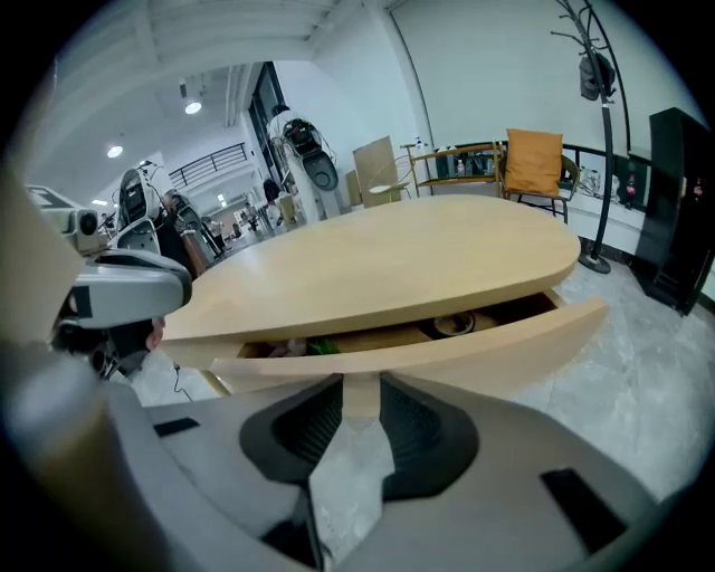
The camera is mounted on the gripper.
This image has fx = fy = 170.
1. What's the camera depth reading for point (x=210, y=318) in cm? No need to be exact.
Somewhere near 18 cm.
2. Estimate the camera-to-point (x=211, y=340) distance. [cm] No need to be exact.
Depth: 15 cm.
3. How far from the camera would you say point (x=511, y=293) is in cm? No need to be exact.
10 cm, roughly.
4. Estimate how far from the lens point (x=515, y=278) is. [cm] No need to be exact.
Estimated at 10 cm.
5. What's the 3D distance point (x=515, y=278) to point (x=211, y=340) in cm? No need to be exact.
~29 cm
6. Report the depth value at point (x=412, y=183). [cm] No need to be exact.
About 144 cm.
